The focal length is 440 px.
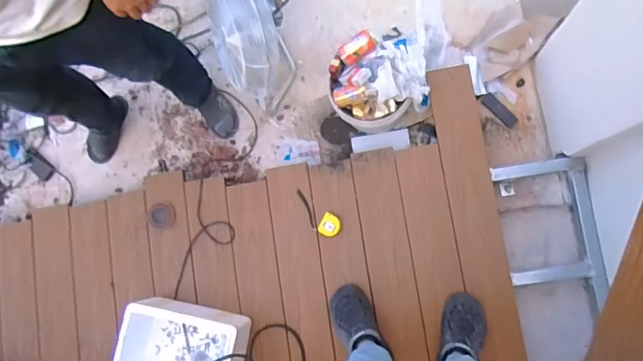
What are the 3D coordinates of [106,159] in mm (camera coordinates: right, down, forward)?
(-784, -76, 1677)

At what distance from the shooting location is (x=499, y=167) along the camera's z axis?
1411mm

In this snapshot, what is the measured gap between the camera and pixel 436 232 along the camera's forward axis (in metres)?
1.341

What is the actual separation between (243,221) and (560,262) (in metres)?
1.016

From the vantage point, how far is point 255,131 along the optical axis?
1605 mm

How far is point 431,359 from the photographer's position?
1286 mm

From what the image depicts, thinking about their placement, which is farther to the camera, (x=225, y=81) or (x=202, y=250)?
(x=225, y=81)

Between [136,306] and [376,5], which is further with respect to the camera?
[376,5]

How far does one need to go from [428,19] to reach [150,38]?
0.892 m

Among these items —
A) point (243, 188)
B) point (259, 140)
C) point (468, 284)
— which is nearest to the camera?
point (468, 284)

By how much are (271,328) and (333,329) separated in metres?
0.196

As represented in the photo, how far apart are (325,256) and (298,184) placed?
24.5 centimetres

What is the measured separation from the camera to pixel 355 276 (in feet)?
4.503

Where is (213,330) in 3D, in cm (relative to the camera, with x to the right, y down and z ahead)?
(-33.5, 47.2, 141.3)

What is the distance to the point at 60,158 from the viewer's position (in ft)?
5.664

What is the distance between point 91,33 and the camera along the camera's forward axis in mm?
1007

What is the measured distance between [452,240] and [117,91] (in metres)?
1.314

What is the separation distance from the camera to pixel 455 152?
1.349 metres

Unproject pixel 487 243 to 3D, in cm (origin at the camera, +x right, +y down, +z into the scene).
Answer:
(50.2, 19.2, 131.0)

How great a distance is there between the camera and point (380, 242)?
1367 millimetres

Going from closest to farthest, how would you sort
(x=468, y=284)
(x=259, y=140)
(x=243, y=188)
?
(x=468, y=284) < (x=243, y=188) < (x=259, y=140)

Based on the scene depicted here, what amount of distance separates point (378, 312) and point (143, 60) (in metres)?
0.966

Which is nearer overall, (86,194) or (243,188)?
(243,188)
